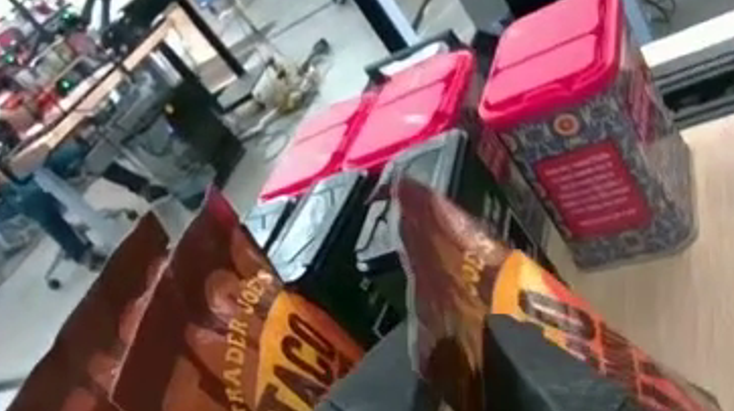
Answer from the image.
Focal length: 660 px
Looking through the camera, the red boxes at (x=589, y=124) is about 20.3 cm away.
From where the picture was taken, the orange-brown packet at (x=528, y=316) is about 9.7 cm away.
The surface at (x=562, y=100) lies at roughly 20.0 cm from the camera.
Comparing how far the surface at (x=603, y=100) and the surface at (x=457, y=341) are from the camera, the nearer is the surface at (x=457, y=341).
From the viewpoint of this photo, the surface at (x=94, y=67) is 354.1 cm away.
